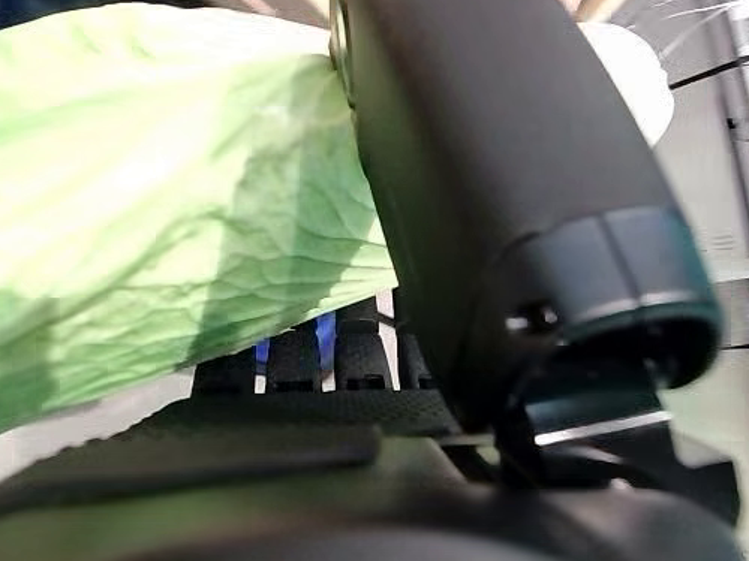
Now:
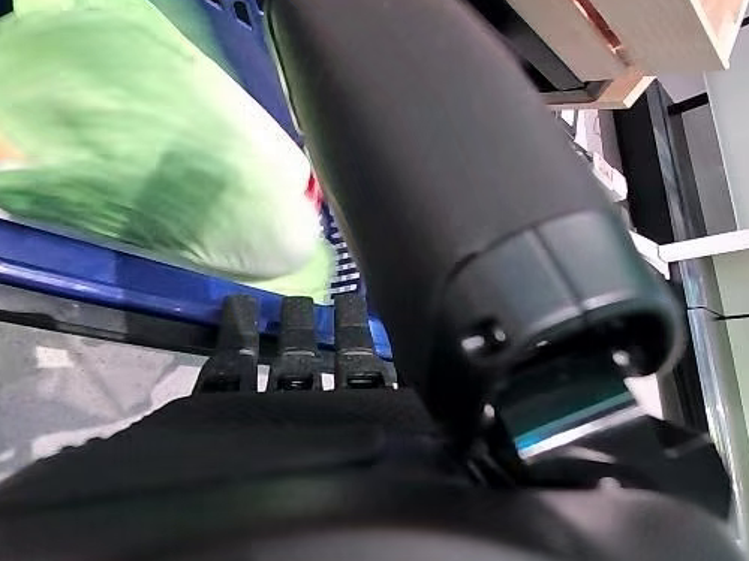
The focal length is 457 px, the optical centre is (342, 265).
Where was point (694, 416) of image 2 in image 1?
hidden
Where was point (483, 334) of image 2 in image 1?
on the gripper
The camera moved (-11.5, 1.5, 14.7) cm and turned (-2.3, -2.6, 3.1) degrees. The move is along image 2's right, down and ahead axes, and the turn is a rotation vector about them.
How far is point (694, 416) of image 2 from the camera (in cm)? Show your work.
Same point in image 1: hidden, so can't triangulate
Depth by eye ≈ 129.2 cm
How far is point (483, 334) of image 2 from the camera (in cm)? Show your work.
Same point in image 1: it moves with the camera, so can't triangulate
Depth by eye ≈ 5.2 cm
